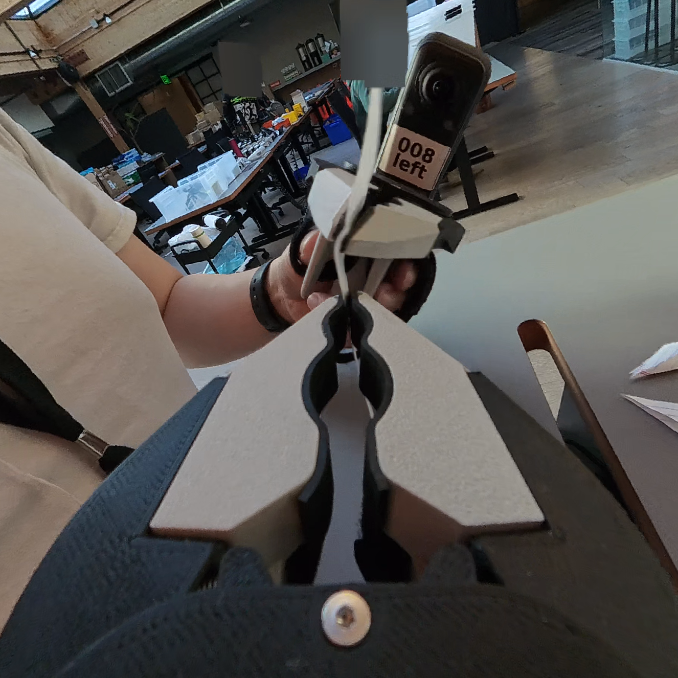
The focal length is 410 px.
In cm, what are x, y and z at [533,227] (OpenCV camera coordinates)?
(19.7, -11.2, 40.3)

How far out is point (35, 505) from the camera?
203 millimetres

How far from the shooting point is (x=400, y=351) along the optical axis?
0.340 ft

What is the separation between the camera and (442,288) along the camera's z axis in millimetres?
389

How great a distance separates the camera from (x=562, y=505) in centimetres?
6.6

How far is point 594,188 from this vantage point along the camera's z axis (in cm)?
238.0

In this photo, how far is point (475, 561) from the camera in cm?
6.0

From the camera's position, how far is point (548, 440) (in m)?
0.078

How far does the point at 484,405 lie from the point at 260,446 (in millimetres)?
47

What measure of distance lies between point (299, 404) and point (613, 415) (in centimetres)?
21.2

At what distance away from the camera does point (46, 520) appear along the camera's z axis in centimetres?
20.4

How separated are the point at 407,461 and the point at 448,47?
0.763 ft

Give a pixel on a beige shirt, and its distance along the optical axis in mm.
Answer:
[22, 266], 237 mm

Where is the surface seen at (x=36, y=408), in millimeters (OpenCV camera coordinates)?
(-151, 34, 214)
